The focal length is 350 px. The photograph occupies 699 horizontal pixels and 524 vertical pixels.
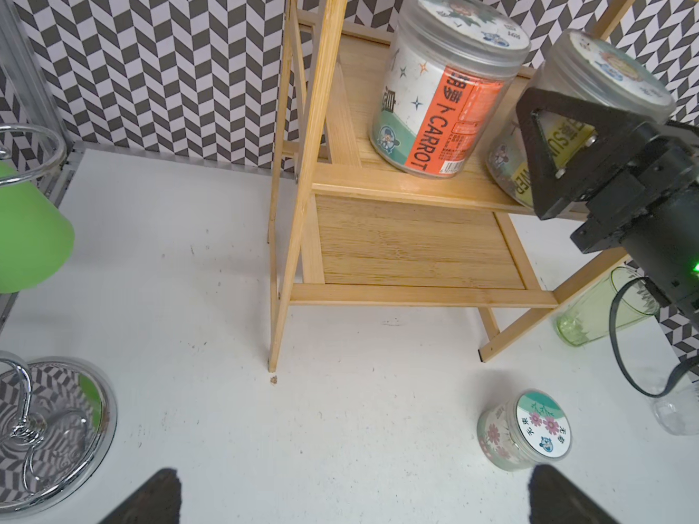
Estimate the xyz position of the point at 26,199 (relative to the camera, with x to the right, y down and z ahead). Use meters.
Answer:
(-0.246, -0.044, 0.263)

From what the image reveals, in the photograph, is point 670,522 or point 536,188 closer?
point 536,188

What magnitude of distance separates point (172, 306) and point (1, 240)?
0.232m

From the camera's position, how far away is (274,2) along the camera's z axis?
47.5 centimetres

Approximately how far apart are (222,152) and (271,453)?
476 mm

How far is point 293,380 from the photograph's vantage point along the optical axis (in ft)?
1.518

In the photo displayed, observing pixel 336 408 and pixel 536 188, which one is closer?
pixel 536 188

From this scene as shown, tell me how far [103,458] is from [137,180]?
1.293 feet

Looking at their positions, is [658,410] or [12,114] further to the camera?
[658,410]

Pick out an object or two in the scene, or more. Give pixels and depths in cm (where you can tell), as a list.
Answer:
- chrome wire stand [20,427]
- carrot seed jar [437,98]: 22.4 cm
- sunflower seed jar [606,71]: 23.7 cm

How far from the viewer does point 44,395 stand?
36.8 centimetres

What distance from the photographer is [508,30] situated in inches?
9.16

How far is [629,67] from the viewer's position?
0.855 ft

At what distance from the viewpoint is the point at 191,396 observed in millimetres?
419

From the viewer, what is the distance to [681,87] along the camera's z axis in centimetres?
67.2

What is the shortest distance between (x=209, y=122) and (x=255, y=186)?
0.122 metres

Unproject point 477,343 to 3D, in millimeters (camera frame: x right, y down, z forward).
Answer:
(207, 126, 581)

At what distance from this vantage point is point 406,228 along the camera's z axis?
0.433 meters
